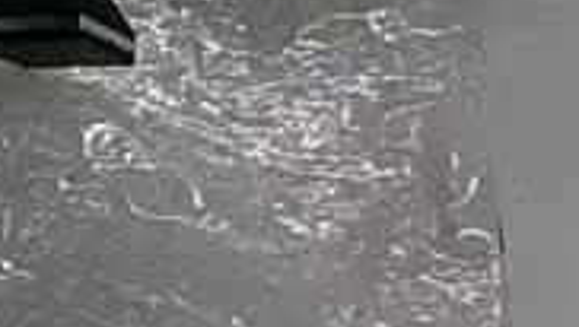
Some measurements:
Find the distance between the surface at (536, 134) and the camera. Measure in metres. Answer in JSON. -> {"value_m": 0.269}
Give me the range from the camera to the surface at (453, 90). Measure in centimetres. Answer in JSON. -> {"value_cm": 24.7}
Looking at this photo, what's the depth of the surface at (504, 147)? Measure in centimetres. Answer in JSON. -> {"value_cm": 26.0}
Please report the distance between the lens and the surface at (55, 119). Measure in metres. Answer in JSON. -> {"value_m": 0.205}
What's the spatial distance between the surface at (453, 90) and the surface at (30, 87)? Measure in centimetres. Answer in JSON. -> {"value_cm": 13.4}
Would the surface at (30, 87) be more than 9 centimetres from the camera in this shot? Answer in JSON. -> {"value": true}
